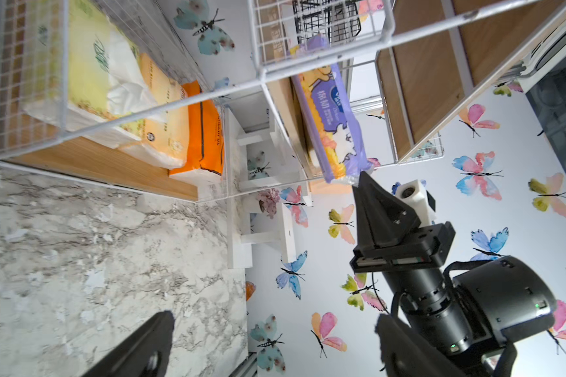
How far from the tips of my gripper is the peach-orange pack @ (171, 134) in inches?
Approximately 12.3in.
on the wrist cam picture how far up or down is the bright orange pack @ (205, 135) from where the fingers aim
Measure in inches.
0.3in up.
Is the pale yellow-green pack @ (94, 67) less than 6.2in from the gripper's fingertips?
Nope.
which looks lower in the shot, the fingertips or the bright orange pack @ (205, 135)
The fingertips.
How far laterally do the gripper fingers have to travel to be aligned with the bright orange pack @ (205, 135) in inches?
4.8in to the left.
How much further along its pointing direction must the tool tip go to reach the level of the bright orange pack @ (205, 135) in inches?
Approximately 13.0in.
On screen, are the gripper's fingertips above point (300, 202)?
Nope.
